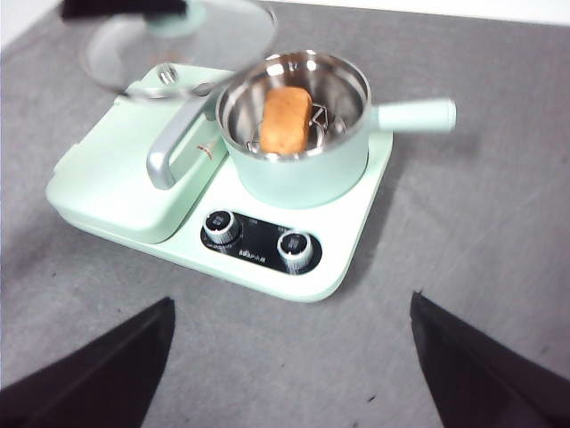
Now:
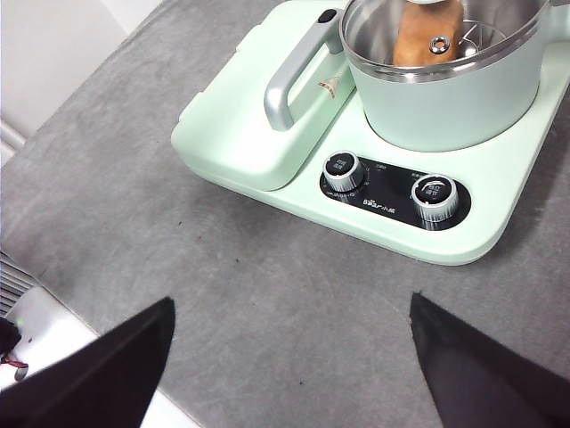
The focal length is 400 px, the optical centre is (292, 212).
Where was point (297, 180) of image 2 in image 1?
[178, 233]
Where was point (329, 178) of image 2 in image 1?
[209, 233]
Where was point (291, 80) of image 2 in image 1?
[172, 146]
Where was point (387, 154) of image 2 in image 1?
[258, 211]
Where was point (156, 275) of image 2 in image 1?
[28, 331]
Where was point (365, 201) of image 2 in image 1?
[241, 252]
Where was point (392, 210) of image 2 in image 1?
[263, 260]
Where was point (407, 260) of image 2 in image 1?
[277, 299]
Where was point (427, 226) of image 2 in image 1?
[291, 272]
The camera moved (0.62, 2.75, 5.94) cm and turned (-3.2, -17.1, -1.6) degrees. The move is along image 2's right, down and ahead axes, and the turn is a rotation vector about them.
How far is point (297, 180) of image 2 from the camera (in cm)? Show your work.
Same point in image 1: (178, 233)
Lens distortion: small
Without the rotation = (178, 233) rotated by (3.2, 17.1, 1.6) degrees = (300, 209)
Disparity in y = 209 - 180 = 29 px
Pixels from centre = 209 - 212 = -3 px
Depth = (focal length · move down - pixels from centre · move ahead) / disparity = (400 · 2.75 - (-3) · 5.94) / 29 = (1100 - (-17.82)) / 29 = 1117.82 / 29 = 38.5 cm
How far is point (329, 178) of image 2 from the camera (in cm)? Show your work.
Same point in image 1: (209, 233)
Lens distortion: small
Without the rotation = (209, 233) rotated by (3.2, 17.1, 1.6) degrees = (329, 210)
Disparity in y = 210 - 178 = 32 px
Pixels from centre = 210 - 212 = -2 px
Depth = (focal length · move down - pixels from centre · move ahead) / disparity = (400 · 2.75 - (-2) · 5.94) / 32 = (1100 - (-11.88)) / 32 = 1111.88 / 32 = 34.7 cm
